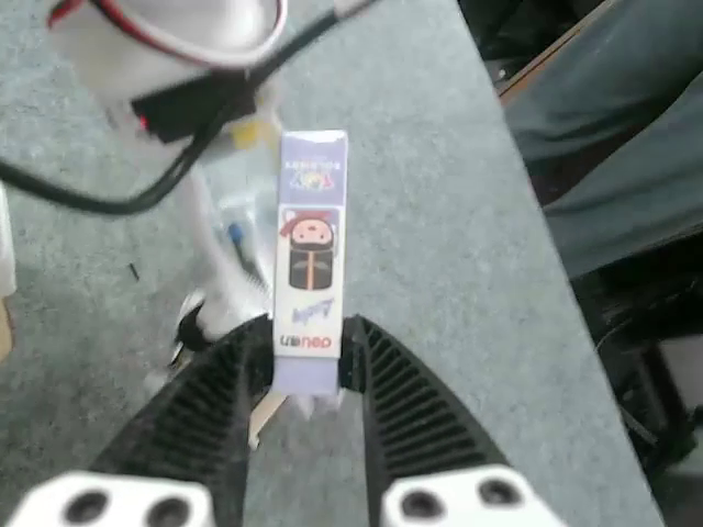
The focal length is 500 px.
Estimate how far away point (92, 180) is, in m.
0.340
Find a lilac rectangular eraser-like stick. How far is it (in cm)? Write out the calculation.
Pixel: (309, 290)
Opposite edges: (305, 393), (315, 131)
Apparent size = √((315 - 305)² + (393 - 131)²) = 262 px
Actual size ≈ 6.7 cm
Depth = focal length · actual size / apparent size = 500 · 6.7 / 262 = 12.8 cm
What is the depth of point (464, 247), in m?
0.475
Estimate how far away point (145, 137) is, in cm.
15.9
